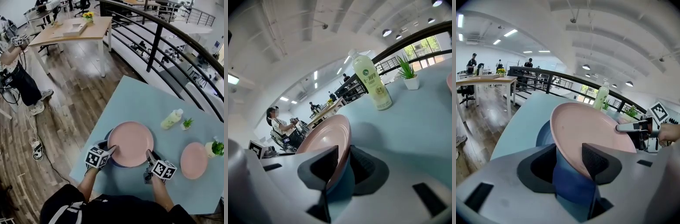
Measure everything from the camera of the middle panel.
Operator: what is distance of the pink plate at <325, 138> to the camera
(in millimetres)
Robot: It's about 195 millimetres away.
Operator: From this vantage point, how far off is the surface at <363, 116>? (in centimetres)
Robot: About 26.1 centimetres.
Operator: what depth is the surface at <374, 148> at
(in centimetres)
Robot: 12.1 centimetres.
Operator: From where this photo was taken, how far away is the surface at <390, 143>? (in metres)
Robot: 0.103 metres, roughly.
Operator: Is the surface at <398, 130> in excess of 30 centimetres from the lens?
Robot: Nope.
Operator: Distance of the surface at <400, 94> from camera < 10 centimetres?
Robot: Nope.
